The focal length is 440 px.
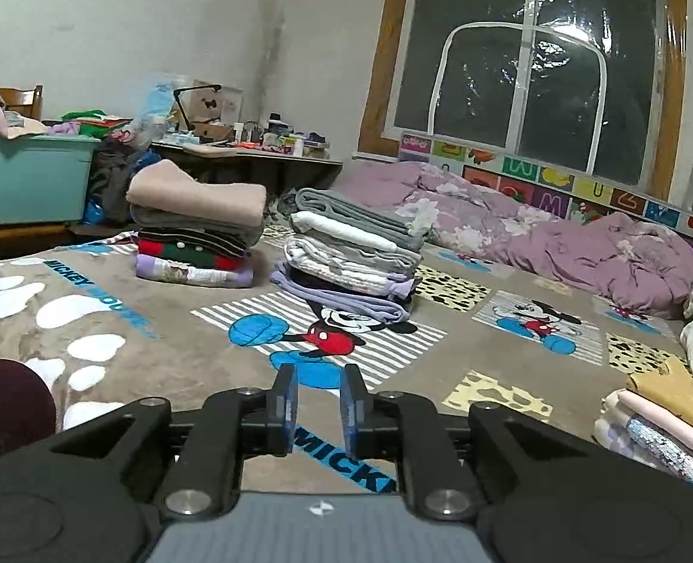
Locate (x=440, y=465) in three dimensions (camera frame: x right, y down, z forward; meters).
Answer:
(0.016, 0.030, 0.068)

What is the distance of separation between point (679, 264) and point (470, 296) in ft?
3.038

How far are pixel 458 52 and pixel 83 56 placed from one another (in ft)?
5.654

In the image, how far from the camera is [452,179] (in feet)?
6.141

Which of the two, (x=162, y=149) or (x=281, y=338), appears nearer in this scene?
(x=281, y=338)

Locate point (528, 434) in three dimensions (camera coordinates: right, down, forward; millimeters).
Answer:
(36, 30, 78)

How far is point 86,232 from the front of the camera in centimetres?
127.8

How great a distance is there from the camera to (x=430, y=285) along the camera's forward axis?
108.0cm

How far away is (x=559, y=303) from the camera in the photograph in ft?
3.802

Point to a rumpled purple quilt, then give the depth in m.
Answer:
[590, 243], 1.521 m

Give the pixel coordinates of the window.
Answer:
(531, 48)

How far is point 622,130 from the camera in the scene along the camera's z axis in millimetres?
1576

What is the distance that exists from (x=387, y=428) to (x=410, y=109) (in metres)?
2.183

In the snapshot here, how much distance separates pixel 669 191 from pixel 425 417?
6.595ft

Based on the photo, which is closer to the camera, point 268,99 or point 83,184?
point 83,184

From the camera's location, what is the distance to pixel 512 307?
3.366ft

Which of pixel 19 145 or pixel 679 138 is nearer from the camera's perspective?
pixel 19 145

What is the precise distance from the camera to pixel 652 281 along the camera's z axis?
4.134 feet

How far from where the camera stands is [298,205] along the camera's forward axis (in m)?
0.828

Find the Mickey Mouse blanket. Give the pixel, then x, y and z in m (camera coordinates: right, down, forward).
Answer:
(442, 344), at (0.163, 0.107, 0.731)
